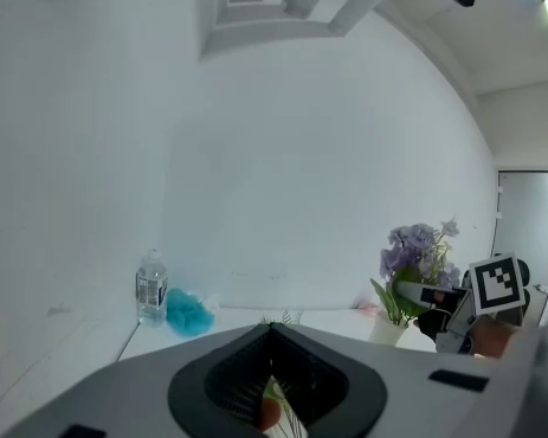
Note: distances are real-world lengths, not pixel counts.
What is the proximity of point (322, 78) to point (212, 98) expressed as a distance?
1.411ft

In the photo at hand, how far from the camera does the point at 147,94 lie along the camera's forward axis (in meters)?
0.26

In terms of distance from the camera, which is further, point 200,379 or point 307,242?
point 307,242

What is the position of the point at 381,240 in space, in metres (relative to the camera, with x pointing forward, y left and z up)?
(0.728, -0.480, -0.092)

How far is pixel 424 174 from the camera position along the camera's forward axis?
805 millimetres

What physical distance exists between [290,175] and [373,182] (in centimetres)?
37.2

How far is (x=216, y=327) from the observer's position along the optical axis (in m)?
0.43

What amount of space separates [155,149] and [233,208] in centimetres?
27.1

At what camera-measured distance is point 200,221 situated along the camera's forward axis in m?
0.51

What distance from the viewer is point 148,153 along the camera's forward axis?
0.33 metres

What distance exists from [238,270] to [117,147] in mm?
460

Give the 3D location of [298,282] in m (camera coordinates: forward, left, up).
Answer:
(0.621, -0.092, -0.230)

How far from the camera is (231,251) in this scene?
0.54m

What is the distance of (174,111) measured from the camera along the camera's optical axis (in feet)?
1.41

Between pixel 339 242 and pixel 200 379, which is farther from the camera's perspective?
pixel 339 242

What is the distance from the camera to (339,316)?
621mm

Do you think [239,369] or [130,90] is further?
[130,90]

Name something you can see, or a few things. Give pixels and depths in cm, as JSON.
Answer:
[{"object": "white vase", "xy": [389, 332], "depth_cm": 22.9}]
